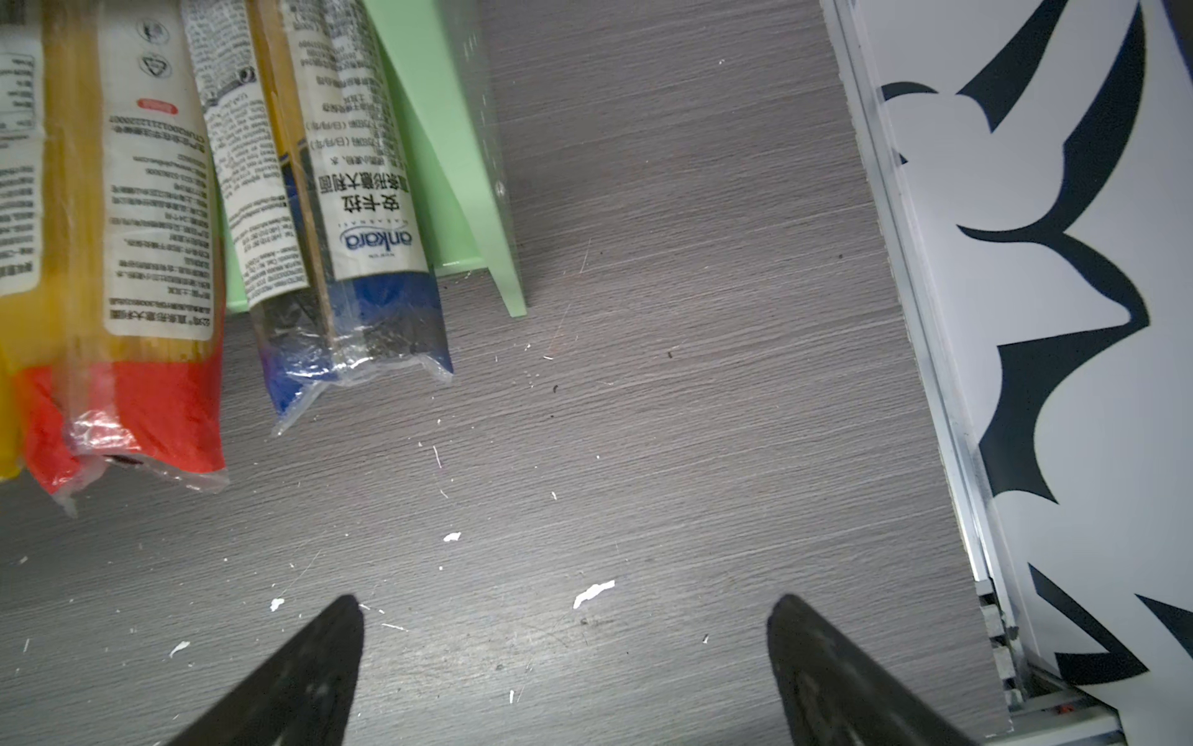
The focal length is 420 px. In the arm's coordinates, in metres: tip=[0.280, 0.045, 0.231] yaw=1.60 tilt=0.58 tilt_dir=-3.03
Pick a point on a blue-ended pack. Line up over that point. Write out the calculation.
Blue-ended pack: at (342, 291)
Spot straight below the gripper: (582, 481)
Gap right in the image ~ -0.095 m
Gap up in the image ~ 0.092 m
Image right, in the arm's axes = (cos(yaw), sin(yaw)) = (cos(1.60), sin(1.60)) = (-0.029, 1.000)
Image up, in the arm's axes = (-sin(yaw), cos(yaw)) = (-1.000, -0.029)
Move = gap right * image right + gap up * image up = -0.095 * (-0.029, 1.000) + 0.092 * (-1.000, -0.029) = (-0.089, -0.098) m
Goal = tip + move = (0.280, 0.045) + (-0.089, -0.098) = (0.191, -0.053) m
Distance to move = sqrt((-0.089)**2 + (-0.098)**2) = 0.132 m
Lined up already (within 0.02 m)? 0.132 >= 0.02, so no
